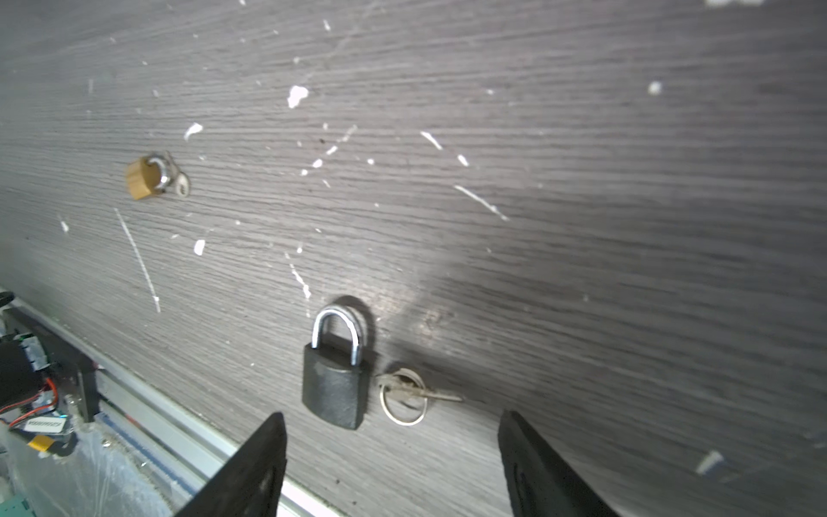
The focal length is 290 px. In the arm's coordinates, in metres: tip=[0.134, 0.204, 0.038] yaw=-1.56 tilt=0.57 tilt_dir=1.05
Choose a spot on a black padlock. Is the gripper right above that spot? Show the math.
Black padlock: pixel (334, 383)
Going straight down, the gripper lands at: (426, 379)
Gap right in the picture ≈ -0.036 m
Gap up in the picture ≈ -0.005 m
Picture right, in the arm's axes = (cos(yaw), sin(yaw)) = (cos(-1.56), sin(-1.56)) = (0.011, -1.000)
Picture up, in the arm's axes = (-sin(yaw), cos(yaw)) = (1.000, 0.011)
Move = gap right · picture right + gap up · picture up = -0.036 · (0.011, -1.000) + (-0.005) · (1.000, 0.011) = (-0.005, 0.036) m
Target = tip + move = (0.134, 0.204) + (-0.005, 0.036) = (0.129, 0.240) m
Length of the move = √((-0.005)² + 0.036²) = 0.036 m
Lined up (within 0.02 m)? 0.036 ≥ 0.02, so no
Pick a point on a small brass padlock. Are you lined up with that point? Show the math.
Small brass padlock: pixel (153, 173)
Going straight down, the gripper lands at: (426, 379)
Gap right in the picture ≈ -0.172 m
Gap up in the picture ≈ 0.083 m
Picture right, in the arm's axes = (cos(yaw), sin(yaw)) = (cos(-1.56), sin(-1.56)) = (0.011, -1.000)
Picture up, in the arm's axes = (-sin(yaw), cos(yaw)) = (1.000, 0.011)
Move = gap right · picture right + gap up · picture up = -0.172 · (0.011, -1.000) + 0.083 · (1.000, 0.011) = (0.081, 0.173) m
Target = tip + move = (0.134, 0.204) + (0.081, 0.173) = (0.215, 0.377) m
Length of the move = √(0.081² + 0.173²) = 0.191 m
Lined up (within 0.02 m)? 0.191 ≥ 0.02, so no
